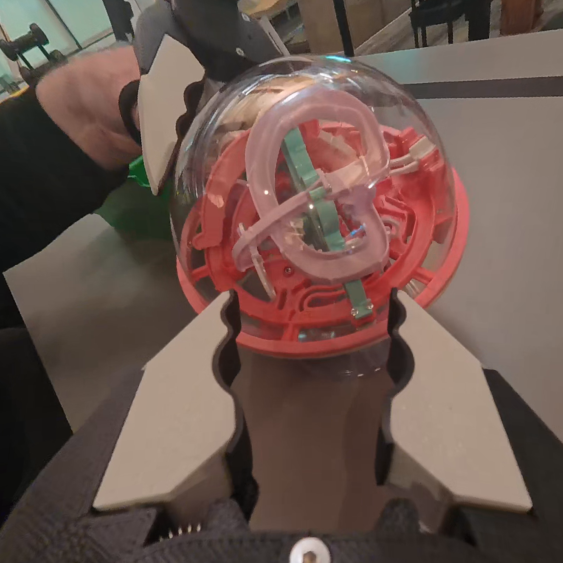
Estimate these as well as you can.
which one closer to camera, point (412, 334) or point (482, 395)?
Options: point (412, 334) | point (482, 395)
point (482, 395)

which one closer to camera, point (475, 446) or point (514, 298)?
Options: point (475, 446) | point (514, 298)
point (475, 446)

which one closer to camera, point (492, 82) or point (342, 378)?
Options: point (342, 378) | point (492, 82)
point (342, 378)

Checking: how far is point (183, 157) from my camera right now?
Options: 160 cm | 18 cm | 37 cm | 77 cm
18 cm

